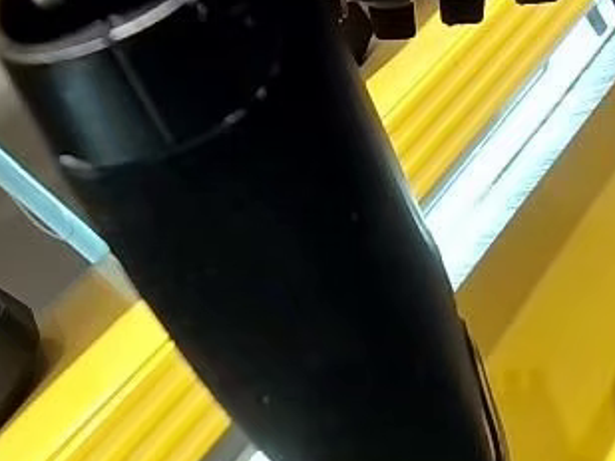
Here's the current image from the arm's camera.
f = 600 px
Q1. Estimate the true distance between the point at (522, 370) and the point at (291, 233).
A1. 68 cm.

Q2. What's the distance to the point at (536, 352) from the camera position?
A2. 68 cm.

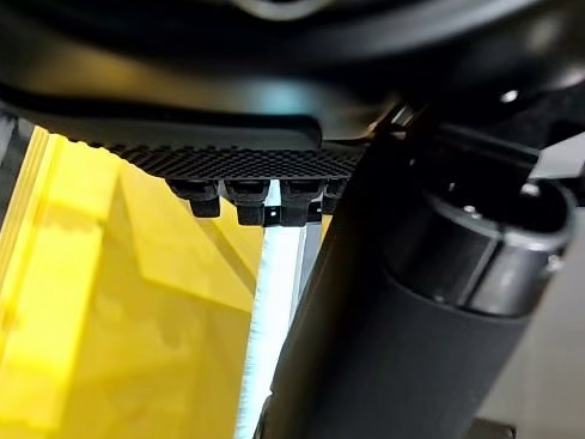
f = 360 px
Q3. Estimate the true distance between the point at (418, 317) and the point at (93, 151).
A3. 53 cm.

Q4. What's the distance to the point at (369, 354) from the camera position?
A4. 6 cm.

